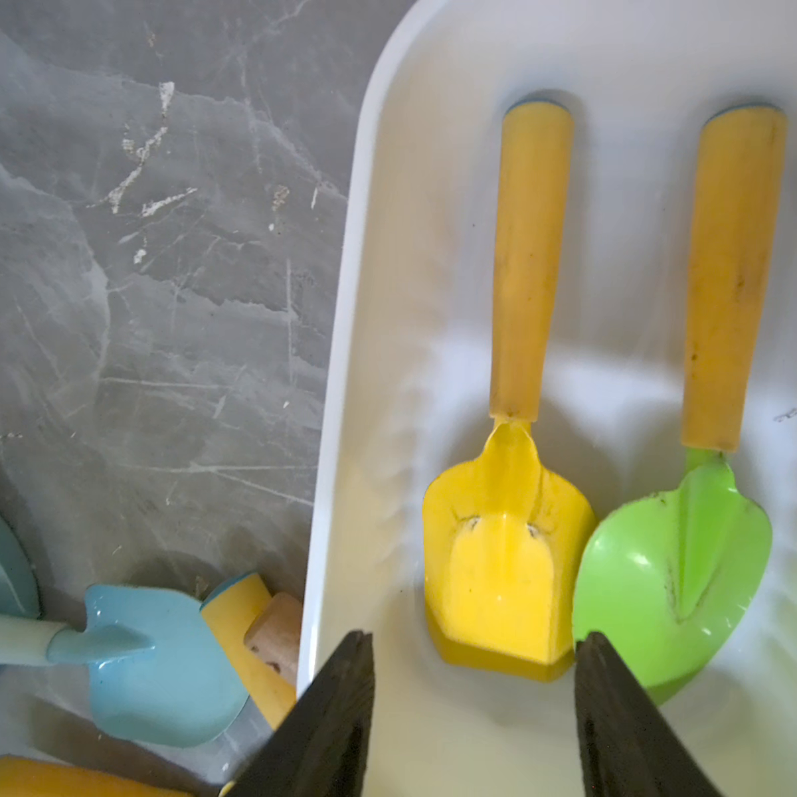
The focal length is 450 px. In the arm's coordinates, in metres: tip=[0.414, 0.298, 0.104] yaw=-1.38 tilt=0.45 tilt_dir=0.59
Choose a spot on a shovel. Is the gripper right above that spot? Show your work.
Shovel: at (508, 521)
Where the gripper would land: (502, 543)
Offset right in the image ~ 0.002 m
Offset up in the image ~ 0.008 m
Image right, in the arm's axes = (cos(yaw), sin(yaw)) = (cos(-1.38), sin(-1.38)) = (0.190, -0.982)
Image up, in the arm's axes = (-sin(yaw), cos(yaw)) = (0.982, 0.190)
Move = offset right * image right + offset up * image up = 0.002 * (0.190, -0.982) + 0.008 * (0.982, 0.190) = (0.008, 0.000) m
Goal = tip + move = (0.414, 0.298) + (0.008, 0.000) = (0.422, 0.298) m
Distance to move = sqrt(0.008**2 + 0.000**2) = 0.008 m
Lined up (within 0.02 m)? 0.008 < 0.02, so yes
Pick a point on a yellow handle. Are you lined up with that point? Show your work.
Yellow handle: at (742, 137)
Where the gripper would land: (502, 543)
Offset right in the image ~ 0.073 m
Offset up in the image ~ 0.125 m
Image right, in the arm's axes = (cos(yaw), sin(yaw)) = (cos(-1.38), sin(-1.38)) = (0.190, -0.982)
Image up, in the arm's axes = (-sin(yaw), cos(yaw)) = (0.982, 0.190)
Move = offset right * image right + offset up * image up = 0.073 * (0.190, -0.982) + 0.125 * (0.982, 0.190) = (0.137, -0.048) m
Goal = tip + move = (0.414, 0.298) + (0.137, -0.048) = (0.551, 0.250) m
Distance to move = sqrt(0.137**2 + (-0.048)**2) = 0.145 m
Lined up (within 0.02 m)? 0.145 >= 0.02, so no
